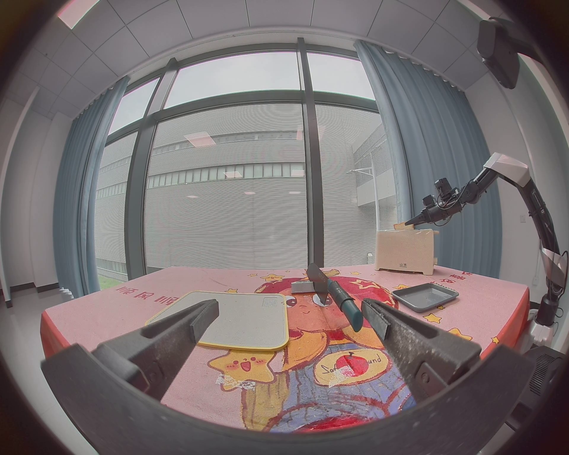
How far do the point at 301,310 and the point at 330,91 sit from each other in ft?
5.159

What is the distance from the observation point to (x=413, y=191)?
2.653 feet

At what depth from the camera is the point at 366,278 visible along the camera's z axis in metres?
0.485

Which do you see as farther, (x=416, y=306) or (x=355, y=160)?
(x=355, y=160)

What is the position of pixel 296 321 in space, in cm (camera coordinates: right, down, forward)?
(2.4, 18.0, 26.7)

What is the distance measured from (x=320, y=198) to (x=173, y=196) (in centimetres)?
114.5

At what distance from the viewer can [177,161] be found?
3.603ft

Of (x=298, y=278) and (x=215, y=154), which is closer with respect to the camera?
(x=298, y=278)

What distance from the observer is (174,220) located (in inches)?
43.20

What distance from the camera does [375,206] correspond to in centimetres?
105.8

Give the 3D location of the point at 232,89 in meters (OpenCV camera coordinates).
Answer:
(-0.464, -1.251, 1.086)

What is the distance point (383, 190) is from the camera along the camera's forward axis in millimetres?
1056

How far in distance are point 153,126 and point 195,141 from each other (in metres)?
0.588

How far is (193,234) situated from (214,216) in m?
0.220

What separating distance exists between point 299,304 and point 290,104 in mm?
1435

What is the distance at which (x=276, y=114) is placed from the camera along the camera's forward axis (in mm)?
1098

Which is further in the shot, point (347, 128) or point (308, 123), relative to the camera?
point (347, 128)

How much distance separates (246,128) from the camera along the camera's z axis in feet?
3.603

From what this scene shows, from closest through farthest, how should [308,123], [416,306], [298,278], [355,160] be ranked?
[416,306], [298,278], [308,123], [355,160]

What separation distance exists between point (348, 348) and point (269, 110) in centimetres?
148.2

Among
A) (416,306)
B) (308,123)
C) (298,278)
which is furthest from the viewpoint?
(308,123)

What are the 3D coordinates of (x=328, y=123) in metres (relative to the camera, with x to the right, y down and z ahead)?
(0.359, -0.822, 1.071)

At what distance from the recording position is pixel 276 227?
109.6 cm
